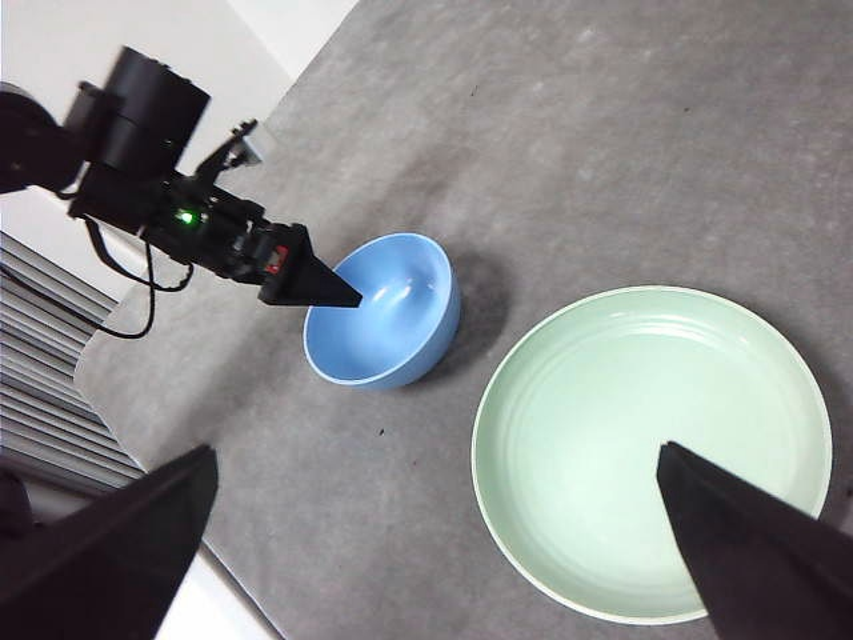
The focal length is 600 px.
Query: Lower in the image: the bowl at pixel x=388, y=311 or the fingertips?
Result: the fingertips
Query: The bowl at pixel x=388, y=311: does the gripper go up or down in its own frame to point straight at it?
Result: down
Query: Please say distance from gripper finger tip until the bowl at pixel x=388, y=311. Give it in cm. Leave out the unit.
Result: 40.3
